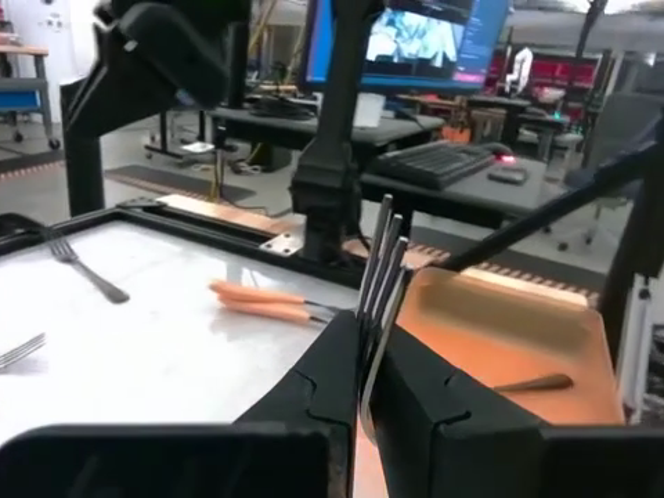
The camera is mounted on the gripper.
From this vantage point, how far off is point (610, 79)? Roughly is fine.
4.12 metres.
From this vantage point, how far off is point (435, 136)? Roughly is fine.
1.30 metres.
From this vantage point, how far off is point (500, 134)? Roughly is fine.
3.38 metres.
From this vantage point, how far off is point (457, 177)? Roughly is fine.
0.96 metres.
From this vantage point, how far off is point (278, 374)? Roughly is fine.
0.42 metres.
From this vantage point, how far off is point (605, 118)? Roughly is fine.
3.29 metres.
